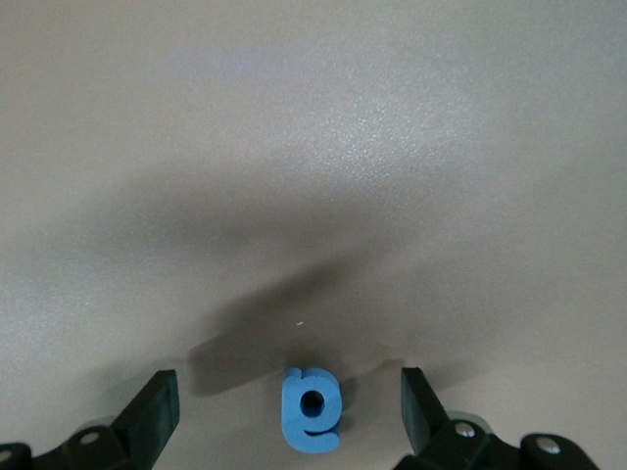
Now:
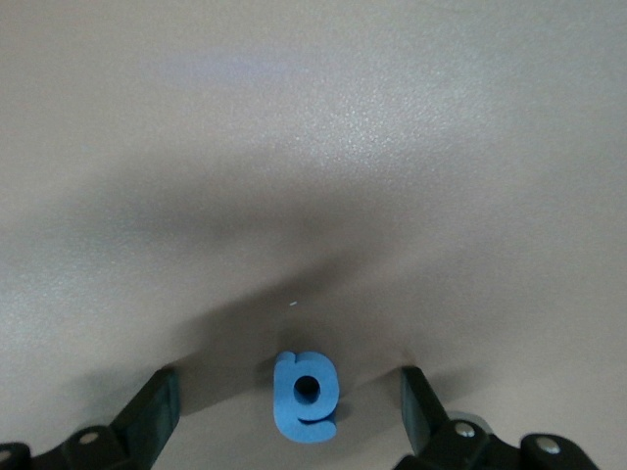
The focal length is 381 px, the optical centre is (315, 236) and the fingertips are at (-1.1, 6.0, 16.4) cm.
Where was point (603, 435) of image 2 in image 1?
[598, 432]
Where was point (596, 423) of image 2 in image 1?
[590, 421]
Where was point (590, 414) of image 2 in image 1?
[584, 413]
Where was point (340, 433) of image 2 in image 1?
[343, 441]
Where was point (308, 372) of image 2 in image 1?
[314, 387]
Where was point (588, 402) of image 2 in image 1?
[582, 401]
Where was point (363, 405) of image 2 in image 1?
[364, 405]
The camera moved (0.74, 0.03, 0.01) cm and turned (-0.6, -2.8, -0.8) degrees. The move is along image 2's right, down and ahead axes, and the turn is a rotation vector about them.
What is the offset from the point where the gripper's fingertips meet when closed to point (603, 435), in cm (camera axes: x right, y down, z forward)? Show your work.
In image 1: (598, 432)
Lens distortion: small
Corrected for the turn = (598, 432) rotated by (0.6, 2.8, 0.8) degrees = (623, 439)
Disparity in x = 623 - 603 = 20 px
Pixels from centre = 623 - 315 = 308 px
Depth = (focal length · move right - pixels from centre · move ahead) / disparity = (381 · 0.74 - 308 · 0.01) / 20 = (281.94 - 3.08) / 20 = 278.86 / 20 = 13.9 cm
Right of the camera = (x - centre x) · depth / focal length = (603 - 315) · 13.9 / 381 = 10.5 cm
Down from the camera = (y - centre y) · depth / focal length = (435 - 236) · 13.9 / 381 = 7.3 cm
From the fingertips = (right, down, depth) - fingertips = (10.5, 7.3, 13.9) - (-1.1, 6.0, 16.4) = (11.6, 1.3, -2.5) cm
Is that point where the fingertips would close? no
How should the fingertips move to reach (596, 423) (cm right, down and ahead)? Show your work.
In image 1: (590, 421)
Lens distortion: small
Corrected for the turn = (590, 421) rotated by (0.6, 2.8, 0.8) degrees = (615, 427)
Disparity in x = 615 - 596 = 19 px
Pixels from centre = 615 - 315 = 300 px
Depth = (focal length · move right - pixels from centre · move ahead) / disparity = (381 · 0.74 - 300 · 0.01) / 19 = (281.94 - 3) / 19 = 278.94 / 19 = 14.7 cm
Right of the camera ≈ 11.0 cm
Down from the camera ≈ 7.3 cm
From the fingertips = (right, down, depth) - fingertips = (11.0, 7.3, 14.7) - (-1.1, 6.0, 16.4) = (12.1, 1.3, -1.7) cm
Is that point where the fingertips would close? no
